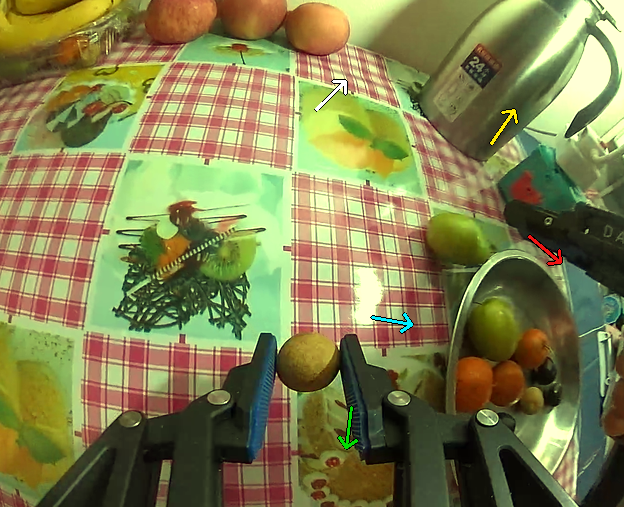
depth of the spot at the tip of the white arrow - 0.283 meters.
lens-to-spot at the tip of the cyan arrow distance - 0.197 meters.
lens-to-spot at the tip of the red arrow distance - 0.314 meters.
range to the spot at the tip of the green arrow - 0.152 meters.
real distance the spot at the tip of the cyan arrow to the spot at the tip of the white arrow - 0.255 meters.
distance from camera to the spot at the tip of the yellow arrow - 0.241 meters.
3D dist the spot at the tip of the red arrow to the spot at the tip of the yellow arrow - 0.227 meters.
